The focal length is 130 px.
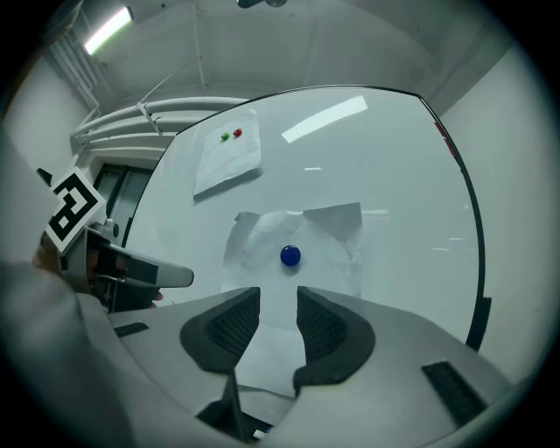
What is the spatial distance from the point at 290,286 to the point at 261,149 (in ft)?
0.958

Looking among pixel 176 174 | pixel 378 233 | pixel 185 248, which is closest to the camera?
pixel 378 233

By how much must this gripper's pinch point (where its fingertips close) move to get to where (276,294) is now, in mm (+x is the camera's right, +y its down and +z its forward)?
(1, 53, 71)

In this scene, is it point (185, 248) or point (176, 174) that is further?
point (176, 174)

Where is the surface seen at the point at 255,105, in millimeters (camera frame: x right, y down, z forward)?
(-93, -432, 394)

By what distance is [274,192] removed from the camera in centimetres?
23.6

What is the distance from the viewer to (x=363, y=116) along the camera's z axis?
23.4 centimetres

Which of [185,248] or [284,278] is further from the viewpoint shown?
[185,248]

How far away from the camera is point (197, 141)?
44.0cm

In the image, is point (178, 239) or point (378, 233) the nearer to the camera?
point (378, 233)

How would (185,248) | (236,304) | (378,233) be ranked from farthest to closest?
(185,248), (378,233), (236,304)

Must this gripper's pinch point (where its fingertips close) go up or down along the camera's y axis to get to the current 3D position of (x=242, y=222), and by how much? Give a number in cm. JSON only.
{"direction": "up", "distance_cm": 5.1}

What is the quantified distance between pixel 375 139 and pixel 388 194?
0.428 ft

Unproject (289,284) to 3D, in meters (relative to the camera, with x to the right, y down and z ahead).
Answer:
(0.013, 0.090, 0.177)

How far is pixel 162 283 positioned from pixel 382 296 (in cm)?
26.4

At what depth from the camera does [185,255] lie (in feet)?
0.849

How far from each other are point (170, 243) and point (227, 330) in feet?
1.139

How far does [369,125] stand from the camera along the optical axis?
221 millimetres

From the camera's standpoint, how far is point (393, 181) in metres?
0.174

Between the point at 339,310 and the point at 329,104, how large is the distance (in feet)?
1.452

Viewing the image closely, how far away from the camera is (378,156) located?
0.640ft

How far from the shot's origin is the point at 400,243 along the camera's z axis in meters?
0.147

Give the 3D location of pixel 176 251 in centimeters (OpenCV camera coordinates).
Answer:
(-25.5, 7.4, 27.3)

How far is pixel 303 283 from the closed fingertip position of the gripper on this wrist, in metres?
0.083

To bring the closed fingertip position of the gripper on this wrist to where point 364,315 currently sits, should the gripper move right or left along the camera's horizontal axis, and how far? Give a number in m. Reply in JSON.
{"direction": "right", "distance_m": 0.052}

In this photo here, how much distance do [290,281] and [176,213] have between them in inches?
14.14

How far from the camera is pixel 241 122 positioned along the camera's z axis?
0.368m
